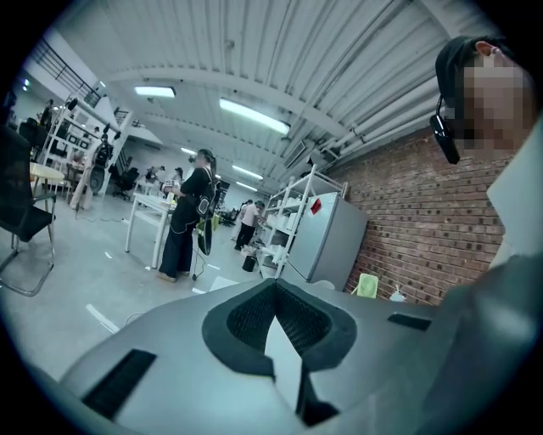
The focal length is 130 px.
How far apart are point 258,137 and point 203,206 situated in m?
2.516

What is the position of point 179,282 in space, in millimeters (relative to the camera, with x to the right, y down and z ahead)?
(-1157, 834, 1256)

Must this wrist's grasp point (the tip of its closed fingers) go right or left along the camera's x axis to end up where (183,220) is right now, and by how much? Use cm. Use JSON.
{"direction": "left", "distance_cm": 95.9}

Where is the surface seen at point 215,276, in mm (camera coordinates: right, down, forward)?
(-881, 945, 1747)

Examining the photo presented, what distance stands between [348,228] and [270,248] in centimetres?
130.7

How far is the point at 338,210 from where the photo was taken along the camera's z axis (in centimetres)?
111.3

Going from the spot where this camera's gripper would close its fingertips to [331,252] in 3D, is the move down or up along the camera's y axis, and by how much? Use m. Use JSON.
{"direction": "down", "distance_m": 0.301}

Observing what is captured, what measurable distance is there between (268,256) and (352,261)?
1.612 m

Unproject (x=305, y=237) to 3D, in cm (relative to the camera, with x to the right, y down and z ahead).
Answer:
(34.2, 24.2, 132.7)

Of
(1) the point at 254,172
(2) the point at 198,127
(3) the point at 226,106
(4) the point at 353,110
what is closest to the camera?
(4) the point at 353,110

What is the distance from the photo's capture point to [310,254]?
1.134 m

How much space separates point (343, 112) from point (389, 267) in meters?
2.061

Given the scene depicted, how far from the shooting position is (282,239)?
249.5 centimetres

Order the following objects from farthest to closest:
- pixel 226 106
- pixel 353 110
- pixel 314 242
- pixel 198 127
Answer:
1. pixel 198 127
2. pixel 226 106
3. pixel 353 110
4. pixel 314 242

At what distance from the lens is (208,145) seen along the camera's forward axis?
3.924 m

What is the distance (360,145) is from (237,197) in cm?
458.6

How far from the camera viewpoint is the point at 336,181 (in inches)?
85.43

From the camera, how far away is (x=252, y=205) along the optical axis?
3607 mm

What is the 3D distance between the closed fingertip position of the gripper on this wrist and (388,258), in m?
1.356

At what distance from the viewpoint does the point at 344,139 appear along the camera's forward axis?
1525 millimetres

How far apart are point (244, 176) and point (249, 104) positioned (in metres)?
3.029

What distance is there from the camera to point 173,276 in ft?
3.884

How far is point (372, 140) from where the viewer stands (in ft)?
4.178

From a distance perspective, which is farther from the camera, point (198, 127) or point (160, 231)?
point (198, 127)

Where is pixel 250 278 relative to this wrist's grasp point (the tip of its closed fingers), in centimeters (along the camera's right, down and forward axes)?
(-41.0, 106.1, 198.0)

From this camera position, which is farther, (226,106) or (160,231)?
(226,106)
